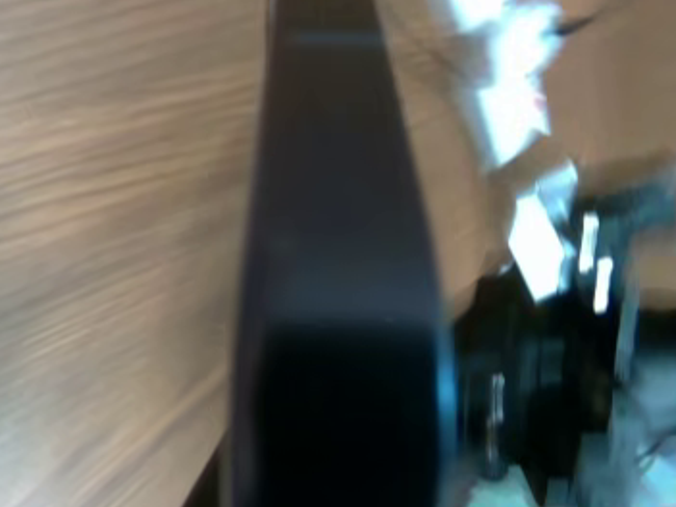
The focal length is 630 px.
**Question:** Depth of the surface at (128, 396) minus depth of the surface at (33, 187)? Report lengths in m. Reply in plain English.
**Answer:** The distance from the camera to the surface at (128, 396) exceeds that to the surface at (33, 187) by 0.057 meters.

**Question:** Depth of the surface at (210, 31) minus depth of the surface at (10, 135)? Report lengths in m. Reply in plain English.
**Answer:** The distance from the camera to the surface at (210, 31) exceeds that to the surface at (10, 135) by 0.071 meters.

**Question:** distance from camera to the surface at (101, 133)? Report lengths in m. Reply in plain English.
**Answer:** The distance between the lens and the surface at (101, 133) is 0.285 meters.

